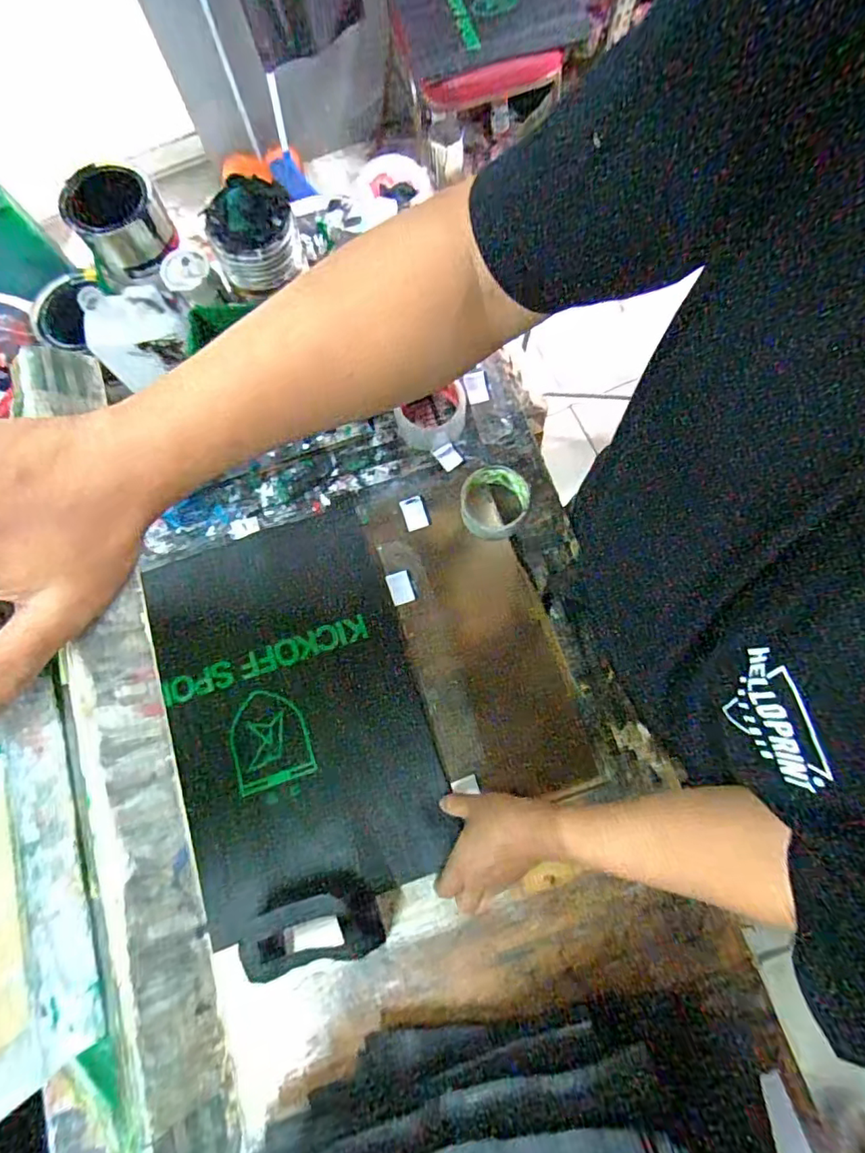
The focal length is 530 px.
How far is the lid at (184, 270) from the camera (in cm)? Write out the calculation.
Edges: (159, 270), (209, 270)
Actual size ≈ 6.2 cm
Size in pixels = 209 - 159 = 50 px
Distance = focal length · actual size / size in pixels = 530 · 6.2 / 50 = 65.7 cm
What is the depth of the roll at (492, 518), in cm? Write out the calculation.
Edges: (495, 465), (495, 541)
Actual size ≈ 9.6 cm
Size in pixels = 541 - 465 = 76 px
Distance = focal length · actual size / size in pixels = 530 · 9.6 / 76 = 66.9 cm
